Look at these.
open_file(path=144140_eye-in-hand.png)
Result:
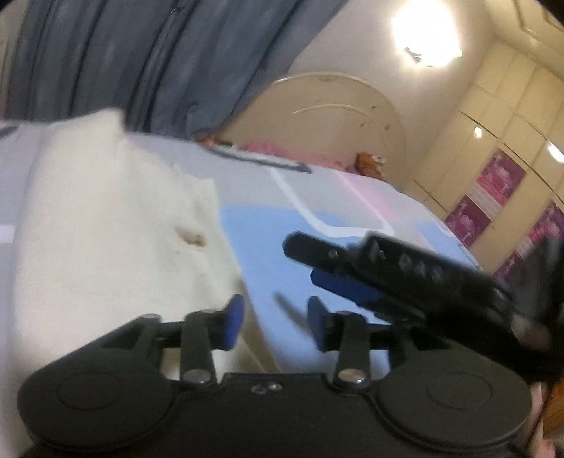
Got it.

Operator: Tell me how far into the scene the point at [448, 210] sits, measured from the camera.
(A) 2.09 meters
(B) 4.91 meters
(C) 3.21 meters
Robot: (A)
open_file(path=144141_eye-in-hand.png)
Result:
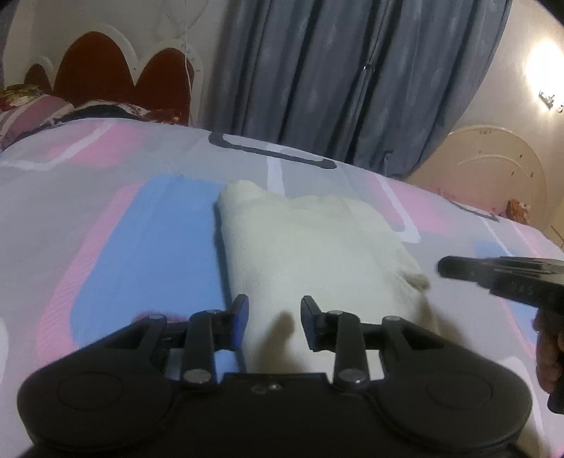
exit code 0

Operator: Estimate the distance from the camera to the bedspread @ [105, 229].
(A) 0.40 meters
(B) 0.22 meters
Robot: (B)
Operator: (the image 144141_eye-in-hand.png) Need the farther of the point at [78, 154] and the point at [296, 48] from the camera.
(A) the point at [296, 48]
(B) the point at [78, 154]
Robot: (A)
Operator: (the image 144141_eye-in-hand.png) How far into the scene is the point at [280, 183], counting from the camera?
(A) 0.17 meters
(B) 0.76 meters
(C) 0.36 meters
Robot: (C)
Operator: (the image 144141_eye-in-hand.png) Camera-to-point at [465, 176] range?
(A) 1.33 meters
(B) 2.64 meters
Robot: (A)
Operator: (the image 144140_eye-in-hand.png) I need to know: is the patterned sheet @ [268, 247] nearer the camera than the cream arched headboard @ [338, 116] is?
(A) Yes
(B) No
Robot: (A)
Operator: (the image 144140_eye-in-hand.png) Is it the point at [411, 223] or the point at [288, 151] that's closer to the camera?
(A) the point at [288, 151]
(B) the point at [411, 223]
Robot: (B)
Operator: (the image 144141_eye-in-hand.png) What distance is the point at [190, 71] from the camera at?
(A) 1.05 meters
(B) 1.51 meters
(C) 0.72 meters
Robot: (A)
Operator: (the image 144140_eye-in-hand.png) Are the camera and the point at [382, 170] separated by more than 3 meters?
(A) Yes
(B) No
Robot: (B)
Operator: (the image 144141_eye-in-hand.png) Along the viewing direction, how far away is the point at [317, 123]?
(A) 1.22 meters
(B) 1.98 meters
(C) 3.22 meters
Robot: (A)
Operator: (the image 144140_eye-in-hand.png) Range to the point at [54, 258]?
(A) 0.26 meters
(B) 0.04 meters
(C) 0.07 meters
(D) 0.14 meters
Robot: (D)
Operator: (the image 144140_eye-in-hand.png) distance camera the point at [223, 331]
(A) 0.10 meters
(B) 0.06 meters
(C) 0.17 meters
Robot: (A)
